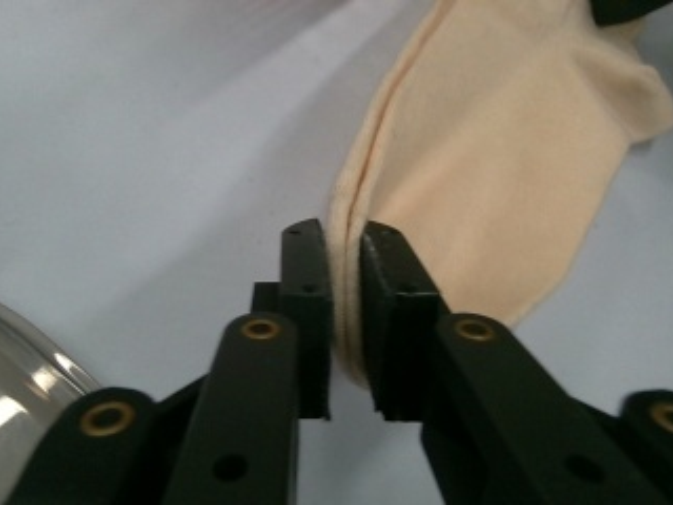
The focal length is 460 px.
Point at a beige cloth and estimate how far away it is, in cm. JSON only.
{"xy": [520, 99], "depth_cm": 16.4}
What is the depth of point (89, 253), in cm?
11.0
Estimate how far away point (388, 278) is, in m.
0.08
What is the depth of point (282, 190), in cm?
13.0
